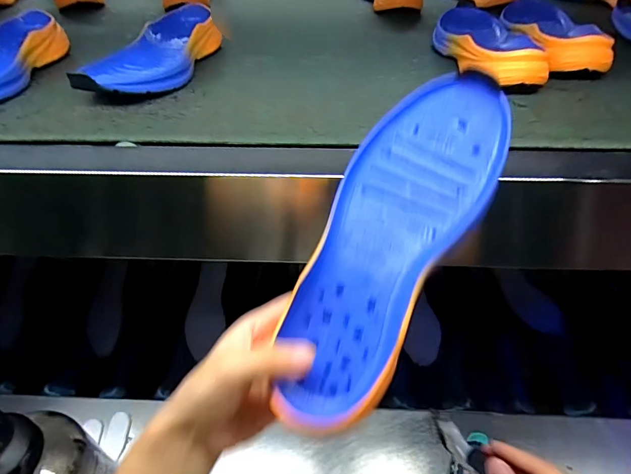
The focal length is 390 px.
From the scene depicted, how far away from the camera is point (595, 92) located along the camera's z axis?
419 millimetres

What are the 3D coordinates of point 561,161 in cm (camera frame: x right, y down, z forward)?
(19.4, -5.9, 31.1)

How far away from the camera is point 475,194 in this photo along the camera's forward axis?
0.846 ft

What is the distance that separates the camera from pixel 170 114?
0.389 metres

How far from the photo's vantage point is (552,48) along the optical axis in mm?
433

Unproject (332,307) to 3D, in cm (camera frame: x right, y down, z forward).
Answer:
(1.1, 4.7, 26.0)

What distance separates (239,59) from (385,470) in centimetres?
67.0

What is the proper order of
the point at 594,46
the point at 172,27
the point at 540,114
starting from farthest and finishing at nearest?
1. the point at 172,27
2. the point at 594,46
3. the point at 540,114

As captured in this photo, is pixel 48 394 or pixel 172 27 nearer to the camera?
pixel 172 27

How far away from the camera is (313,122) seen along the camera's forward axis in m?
0.374

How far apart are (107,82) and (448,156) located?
1.077 feet

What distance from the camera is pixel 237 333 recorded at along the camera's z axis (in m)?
0.266

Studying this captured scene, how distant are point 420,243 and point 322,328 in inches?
3.39

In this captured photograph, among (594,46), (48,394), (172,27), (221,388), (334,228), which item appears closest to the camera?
(221,388)

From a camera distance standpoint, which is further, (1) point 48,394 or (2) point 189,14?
(1) point 48,394

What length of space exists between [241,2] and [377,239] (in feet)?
2.213

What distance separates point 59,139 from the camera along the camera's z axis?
35.6cm

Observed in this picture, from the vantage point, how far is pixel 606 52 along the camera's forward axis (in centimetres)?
42.5

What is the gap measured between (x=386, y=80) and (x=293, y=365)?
350 millimetres

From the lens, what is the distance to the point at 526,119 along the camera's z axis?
1.230 ft

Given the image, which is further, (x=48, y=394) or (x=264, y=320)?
(x=48, y=394)

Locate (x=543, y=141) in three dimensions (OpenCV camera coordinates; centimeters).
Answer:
(19.7, -8.2, 33.9)

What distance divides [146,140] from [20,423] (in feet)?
0.976
